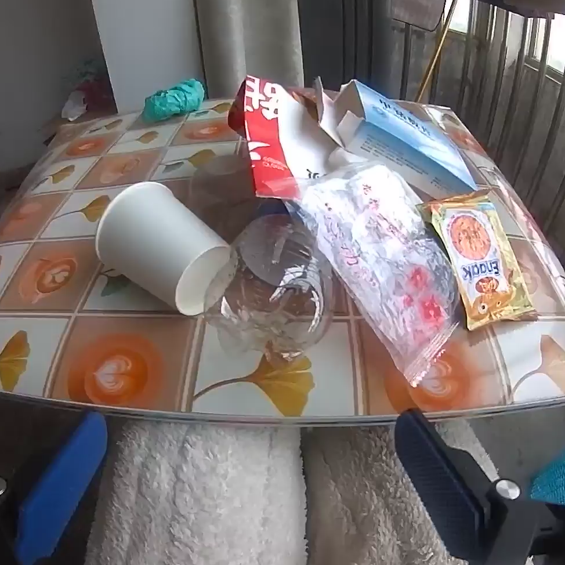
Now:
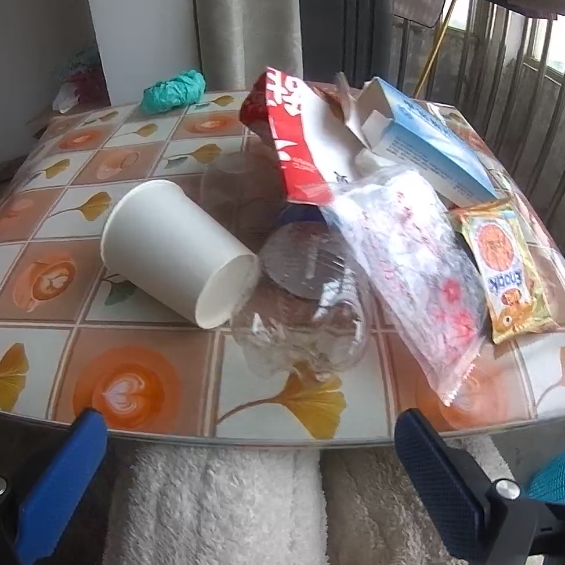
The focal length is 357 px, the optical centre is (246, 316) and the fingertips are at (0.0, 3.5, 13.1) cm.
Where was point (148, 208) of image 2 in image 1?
[136, 207]
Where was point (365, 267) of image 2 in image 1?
[327, 254]
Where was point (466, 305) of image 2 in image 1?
[435, 292]
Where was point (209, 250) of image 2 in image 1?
[188, 243]
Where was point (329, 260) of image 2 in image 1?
[296, 249]
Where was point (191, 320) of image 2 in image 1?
[174, 307]
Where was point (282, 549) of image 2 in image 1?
[254, 525]
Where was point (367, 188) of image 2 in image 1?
[332, 181]
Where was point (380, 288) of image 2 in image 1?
[342, 273]
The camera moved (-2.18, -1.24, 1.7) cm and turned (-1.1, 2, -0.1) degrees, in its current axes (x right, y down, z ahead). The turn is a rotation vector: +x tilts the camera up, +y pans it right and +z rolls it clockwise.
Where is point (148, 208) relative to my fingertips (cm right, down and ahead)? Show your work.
Match in image 1: (136, 207)
Lens distortion: too large to triangulate
Depth by eye ≈ 20.1 cm
Right of the camera ≈ -5.8 cm
Down from the camera ≈ -6.4 cm
Offset = (right, down, depth) - fingertips = (-5.8, -6.4, 20.1) - (0.0, 3.5, 13.1) = (-5.8, -9.9, 7.0) cm
Would the fingertips close on that exact spot? no
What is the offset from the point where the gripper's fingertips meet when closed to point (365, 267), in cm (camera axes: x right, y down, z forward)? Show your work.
Match in image 1: (327, 254)
Lens distortion: small
Corrected for the turn = (327, 254) rotated by (1.1, -2, 0.1) degrees = (314, 248)
Disparity in x = 314 - 365 = -51 px
Pixels from centre = 314 - 246 = 68 px
Depth = (focal length × move right - pixels from centre × move ahead) / disparity = (357 × (-2.18) - 68 × 1.7) / (-51) = (-778.26 - 115.6) / (-51) = -893.86 / (-51) = 17.5 cm
Right of the camera ≈ 6.1 cm
Down from the camera ≈ -2.5 cm
Offset = (right, down, depth) - fingertips = (6.1, -2.5, 17.5) - (0.0, 3.5, 13.1) = (6.1, -6.0, 4.4) cm
Would the fingertips close on that exact spot? no
